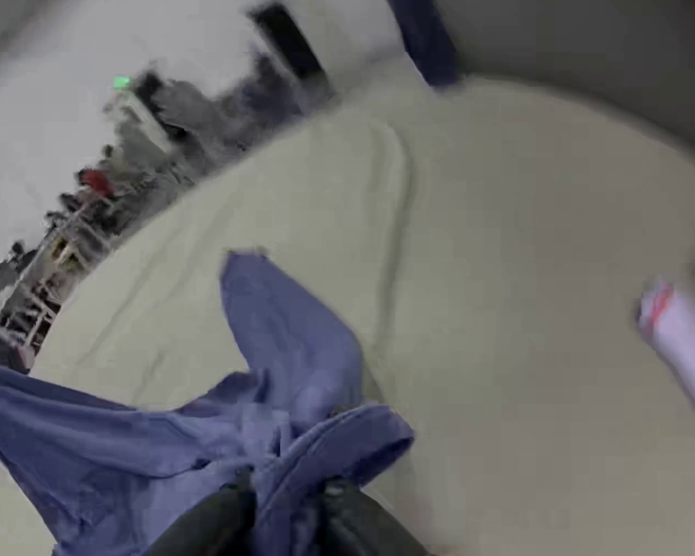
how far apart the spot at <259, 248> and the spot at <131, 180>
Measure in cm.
477 centimetres
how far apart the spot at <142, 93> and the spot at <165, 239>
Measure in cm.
648 centimetres
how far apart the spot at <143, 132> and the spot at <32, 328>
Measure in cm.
282 centimetres
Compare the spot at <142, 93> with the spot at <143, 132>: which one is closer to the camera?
the spot at <143, 132>
